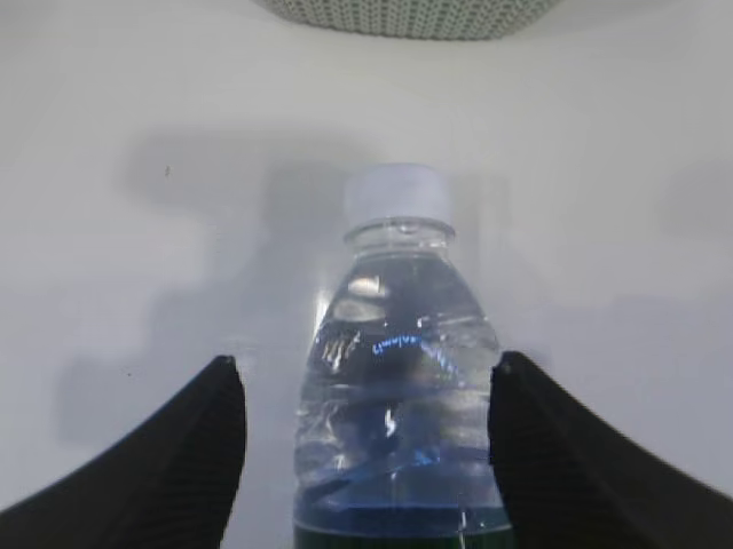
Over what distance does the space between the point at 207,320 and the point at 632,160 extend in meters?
0.161

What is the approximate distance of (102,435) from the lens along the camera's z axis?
17.7cm

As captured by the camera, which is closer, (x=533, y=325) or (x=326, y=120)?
(x=533, y=325)

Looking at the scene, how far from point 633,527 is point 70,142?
212 millimetres

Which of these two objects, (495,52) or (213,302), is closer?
(213,302)

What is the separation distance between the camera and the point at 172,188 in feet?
0.661

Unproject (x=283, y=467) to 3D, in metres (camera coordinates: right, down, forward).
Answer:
(-0.026, 0.066, 0.175)

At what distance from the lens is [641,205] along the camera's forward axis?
0.660ft

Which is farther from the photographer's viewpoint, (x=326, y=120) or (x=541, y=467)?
(x=326, y=120)

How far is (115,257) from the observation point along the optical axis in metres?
0.194

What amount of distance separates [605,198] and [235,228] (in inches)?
5.19

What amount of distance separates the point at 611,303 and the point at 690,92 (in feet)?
0.299

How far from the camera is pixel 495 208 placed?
0.657 feet

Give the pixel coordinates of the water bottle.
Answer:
(395, 390)

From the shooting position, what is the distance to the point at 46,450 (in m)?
0.174

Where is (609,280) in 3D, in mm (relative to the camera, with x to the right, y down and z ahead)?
(82, 10, 193)

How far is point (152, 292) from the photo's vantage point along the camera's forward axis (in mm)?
190

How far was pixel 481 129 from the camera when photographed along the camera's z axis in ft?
0.688
